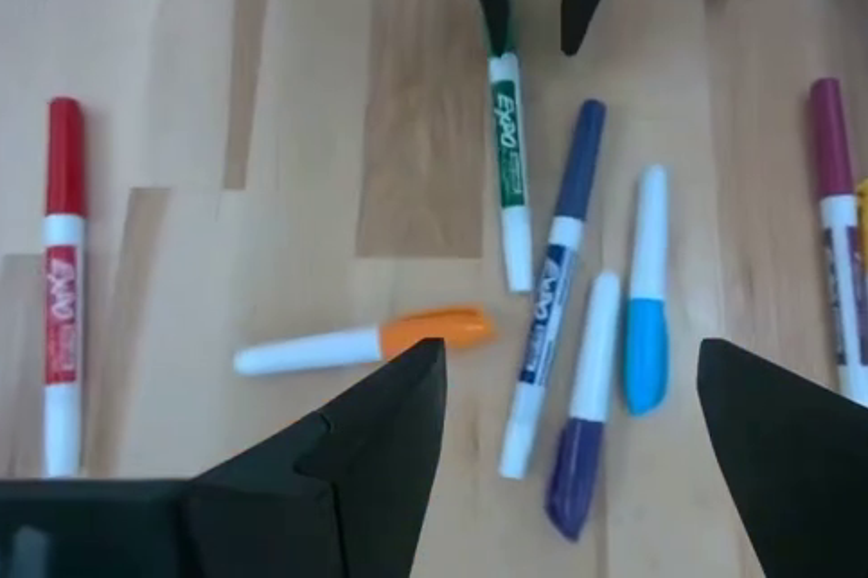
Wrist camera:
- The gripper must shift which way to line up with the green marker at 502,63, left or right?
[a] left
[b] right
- [a] left
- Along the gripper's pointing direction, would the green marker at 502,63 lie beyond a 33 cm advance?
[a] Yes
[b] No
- [b] No
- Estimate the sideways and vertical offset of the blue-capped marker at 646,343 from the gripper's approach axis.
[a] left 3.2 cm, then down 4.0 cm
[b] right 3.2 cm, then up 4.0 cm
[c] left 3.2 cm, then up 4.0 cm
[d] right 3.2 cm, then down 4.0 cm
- [d] right 3.2 cm, then down 4.0 cm
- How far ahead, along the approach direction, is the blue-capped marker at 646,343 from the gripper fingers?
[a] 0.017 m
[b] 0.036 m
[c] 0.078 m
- [c] 0.078 m
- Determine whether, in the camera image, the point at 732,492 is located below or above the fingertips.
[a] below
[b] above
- [a] below
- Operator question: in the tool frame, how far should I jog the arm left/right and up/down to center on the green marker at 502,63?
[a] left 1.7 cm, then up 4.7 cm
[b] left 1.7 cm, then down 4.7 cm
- [a] left 1.7 cm, then up 4.7 cm
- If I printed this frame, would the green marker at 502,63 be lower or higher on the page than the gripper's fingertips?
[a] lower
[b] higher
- [b] higher
